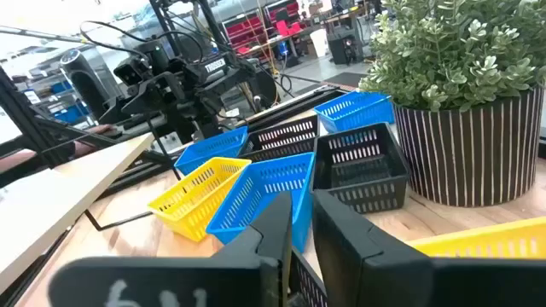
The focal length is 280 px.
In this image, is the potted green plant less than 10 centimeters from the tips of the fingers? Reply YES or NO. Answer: NO
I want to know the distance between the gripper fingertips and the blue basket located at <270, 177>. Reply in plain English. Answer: 34.9 centimeters from the fingertips.
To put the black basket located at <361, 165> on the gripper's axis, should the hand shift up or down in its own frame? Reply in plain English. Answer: It's down in the gripper's frame.
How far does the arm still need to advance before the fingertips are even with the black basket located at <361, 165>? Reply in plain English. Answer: Around 30.5 centimeters to go.
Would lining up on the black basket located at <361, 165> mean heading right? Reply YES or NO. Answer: YES
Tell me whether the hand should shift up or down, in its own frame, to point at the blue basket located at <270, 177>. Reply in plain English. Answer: Move down.
